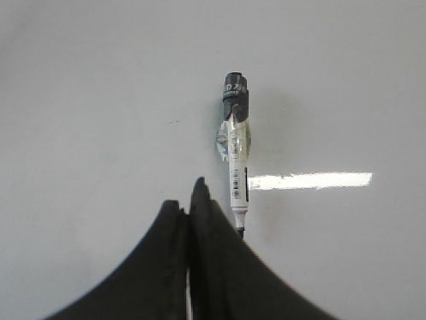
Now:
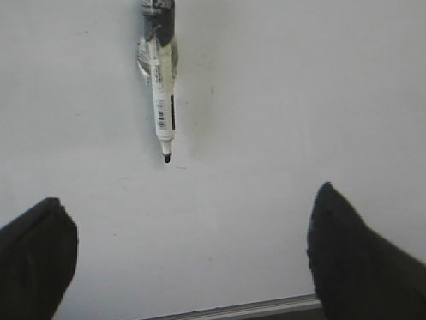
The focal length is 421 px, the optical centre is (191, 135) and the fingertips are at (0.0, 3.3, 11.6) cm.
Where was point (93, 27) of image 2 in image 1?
[183, 118]
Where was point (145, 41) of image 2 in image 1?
[224, 121]
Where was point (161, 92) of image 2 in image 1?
[236, 162]
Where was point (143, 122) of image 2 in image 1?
[219, 201]
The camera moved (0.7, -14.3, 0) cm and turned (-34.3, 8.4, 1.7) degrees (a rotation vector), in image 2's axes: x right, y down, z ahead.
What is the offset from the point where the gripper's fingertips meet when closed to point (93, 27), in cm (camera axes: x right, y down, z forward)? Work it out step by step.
In image 1: (183, 118)
Lens distortion: small
Corrected for the turn = (183, 118) rotated by (34.3, -8.4, -1.7) degrees = (104, -180)
Parallax in y = -180 - 27 = -207 px
Pixels from centre = -180 - 135 = -315 px
Depth = (focal length * move down - pixels from centre * move ahead) / parallax = (421 * (-14.3) - (-315) * 0) / (-207) = (-6020.3 - 0) / (-207) = -6020.3 / (-207) = 29.1 cm
Right of the camera = (x - centre x) * depth / focal length = (93 - 191) * 29.1 / 421 = -6.8 cm
Down from the camera = (y - centre y) * depth / focal length = (27 - 135) * 29.1 / 421 = -7.5 cm
From the fingertips = (right, down, depth) - fingertips = (-6.8, -7.5, 29.1) - (0.0, 3.3, 11.6) = (-6.8, -10.8, 17.5) cm
Would the fingertips close on that exact spot? no
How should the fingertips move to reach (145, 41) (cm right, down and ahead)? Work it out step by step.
In image 1: (224, 121)
Lens distortion: small
Corrected for the turn = (224, 121) rotated by (34.3, -8.4, -1.7) degrees = (156, -174)
Parallax in y = -174 - 41 = -215 px
Pixels from centre = -174 - 135 = -309 px
Depth = (focal length * move down - pixels from centre * move ahead) / parallax = (421 * (-14.3) - (-309) * 0) / (-215) = (-6020.3 - 0) / (-215) = -6020.3 / (-215) = 28.0 cm
Right of the camera = (x - centre x) * depth / focal length = (145 - 191) * 28.0 / 421 = -3.1 cm
Down from the camera = (y - centre y) * depth / focal length = (41 - 135) * 28.0 / 421 = -6.3 cm
From the fingertips = (right, down, depth) - fingertips = (-3.1, -6.3, 28.0) - (0.0, 3.3, 11.6) = (-3.1, -9.6, 16.4) cm
Would the fingertips close on that exact spot? no
